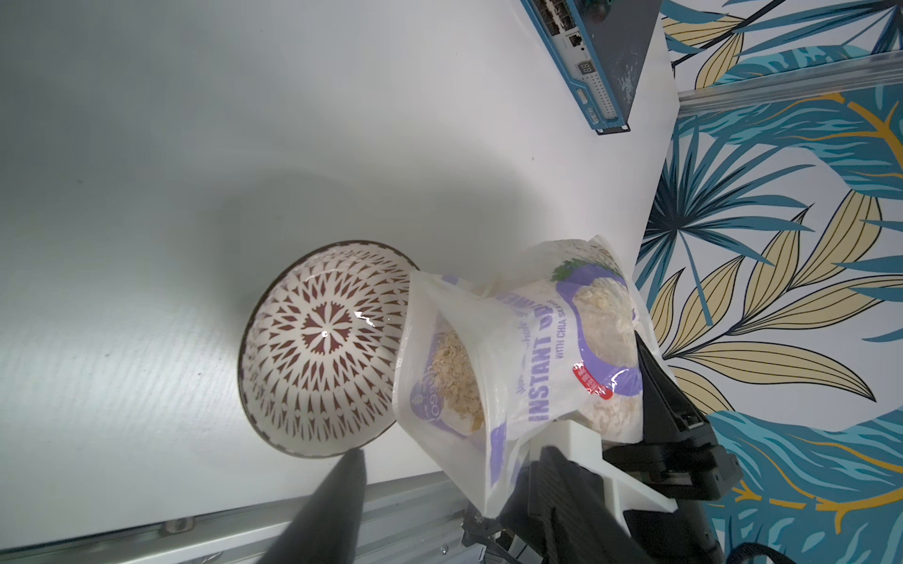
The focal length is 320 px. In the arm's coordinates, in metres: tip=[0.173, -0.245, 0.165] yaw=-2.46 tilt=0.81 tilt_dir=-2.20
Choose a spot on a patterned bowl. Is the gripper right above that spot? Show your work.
Patterned bowl: at (321, 339)
Spot straight below the gripper: (287, 325)
Gap right in the picture ≈ 0.019 m
Gap up in the picture ≈ -0.017 m
Picture right, in the arm's axes = (cos(yaw), sin(yaw)) = (cos(-2.46), sin(-2.46)) = (-0.777, -0.630)
Picture up, in the arm's axes = (-sin(yaw), cos(yaw)) = (0.630, -0.777)
Move = gap right * picture right + gap up * picture up = 0.019 * (-0.777, -0.630) + (-0.017) * (0.630, -0.777) = (-0.025, 0.001) m
Target = tip + move = (0.173, -0.245) + (-0.025, 0.001) = (0.148, -0.244) m
Distance to move = sqrt((-0.025)^2 + 0.001^2) = 0.025 m
Lined up (within 0.02 m)? 0.025 >= 0.02, so no
